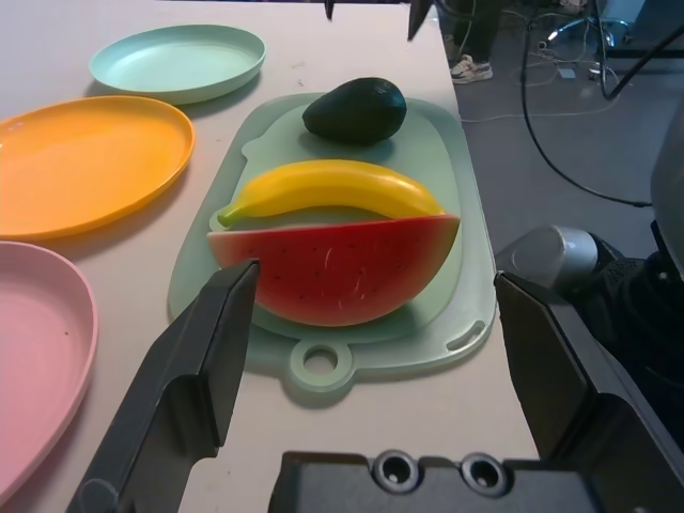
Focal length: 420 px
Of the surface at 412,68 and the surface at 481,71, the more distant from the viewpoint is the surface at 481,71.
Of the surface at 635,465 and the surface at 275,320, the more distant from the viewpoint is the surface at 275,320.
Of the surface at 649,150 and the surface at 373,180, the more distant from the viewpoint is the surface at 649,150.
Looking through the camera, the surface at 539,71 is about 2.44 metres away.
